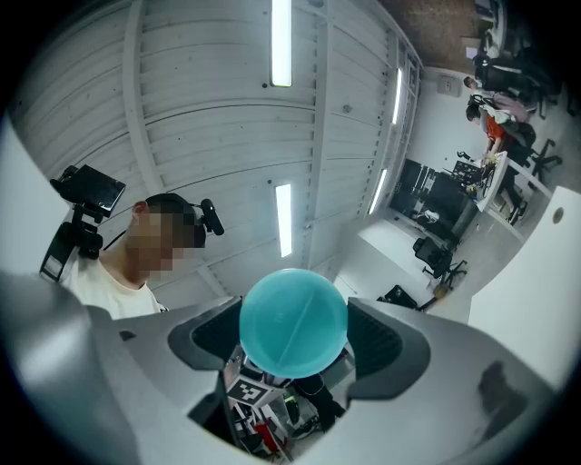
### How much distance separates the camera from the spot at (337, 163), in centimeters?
approx. 224.9 cm

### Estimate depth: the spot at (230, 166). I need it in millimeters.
approx. 1386 mm

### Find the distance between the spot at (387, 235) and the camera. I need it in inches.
approx. 125.5 in

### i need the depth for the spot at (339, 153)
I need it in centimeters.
approx. 212.5 cm

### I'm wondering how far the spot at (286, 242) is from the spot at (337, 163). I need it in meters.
approx. 1.663 m

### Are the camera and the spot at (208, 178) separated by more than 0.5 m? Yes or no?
yes

